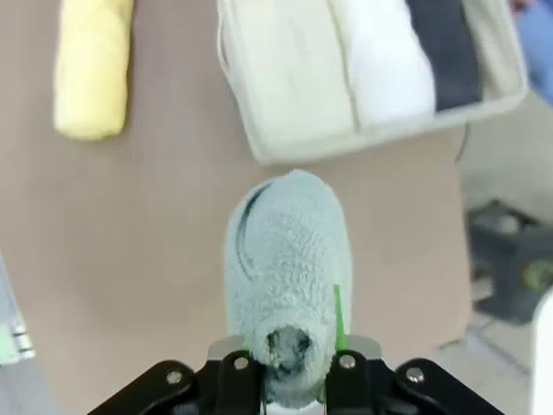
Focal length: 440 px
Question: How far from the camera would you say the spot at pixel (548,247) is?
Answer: About 111.7 centimetres

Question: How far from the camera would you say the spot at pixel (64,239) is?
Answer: About 49.2 centimetres

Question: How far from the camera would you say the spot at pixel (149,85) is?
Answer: About 48.2 centimetres

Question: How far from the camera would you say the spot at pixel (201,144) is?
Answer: About 49.8 centimetres

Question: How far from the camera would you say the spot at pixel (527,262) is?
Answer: About 109.8 centimetres

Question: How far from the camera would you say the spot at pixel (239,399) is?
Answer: About 9.3 centimetres

